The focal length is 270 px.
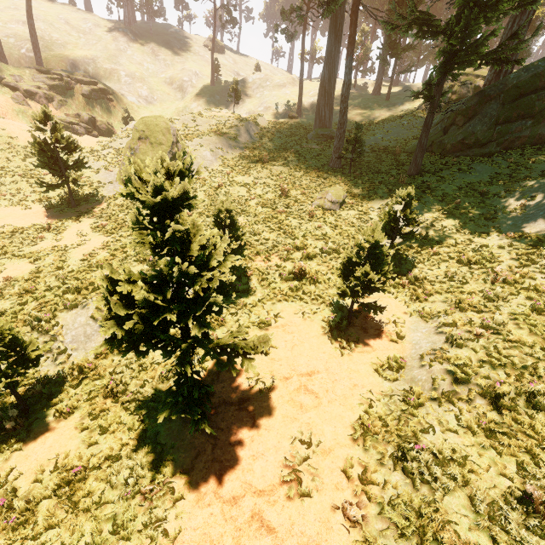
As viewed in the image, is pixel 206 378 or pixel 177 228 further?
pixel 206 378

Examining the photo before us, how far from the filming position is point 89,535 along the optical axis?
5086 millimetres

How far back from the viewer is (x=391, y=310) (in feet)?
34.1

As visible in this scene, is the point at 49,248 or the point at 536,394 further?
the point at 49,248

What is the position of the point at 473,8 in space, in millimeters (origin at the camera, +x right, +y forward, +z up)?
(10428, 14109, 13691)

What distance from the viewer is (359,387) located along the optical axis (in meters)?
7.56

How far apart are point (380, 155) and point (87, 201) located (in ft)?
80.5

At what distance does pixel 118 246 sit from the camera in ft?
44.7

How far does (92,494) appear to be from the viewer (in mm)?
5637

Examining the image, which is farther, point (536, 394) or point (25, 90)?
point (25, 90)

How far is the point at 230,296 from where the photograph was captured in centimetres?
690

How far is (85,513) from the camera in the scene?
17.6 feet

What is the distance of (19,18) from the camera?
5022 cm

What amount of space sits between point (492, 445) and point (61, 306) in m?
13.5

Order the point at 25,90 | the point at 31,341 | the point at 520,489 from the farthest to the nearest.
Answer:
the point at 25,90, the point at 31,341, the point at 520,489

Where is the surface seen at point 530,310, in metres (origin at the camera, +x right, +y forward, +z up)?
(7.85, 8.28, -1.15)

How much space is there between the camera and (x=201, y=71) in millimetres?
55281

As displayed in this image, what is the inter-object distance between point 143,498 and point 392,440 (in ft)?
17.7

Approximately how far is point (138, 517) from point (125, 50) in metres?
73.5

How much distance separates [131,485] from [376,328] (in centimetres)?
801

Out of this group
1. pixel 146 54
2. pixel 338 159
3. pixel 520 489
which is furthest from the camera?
pixel 146 54

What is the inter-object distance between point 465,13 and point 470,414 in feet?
59.6

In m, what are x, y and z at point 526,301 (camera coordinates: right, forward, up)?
(8.21, 8.80, -0.92)
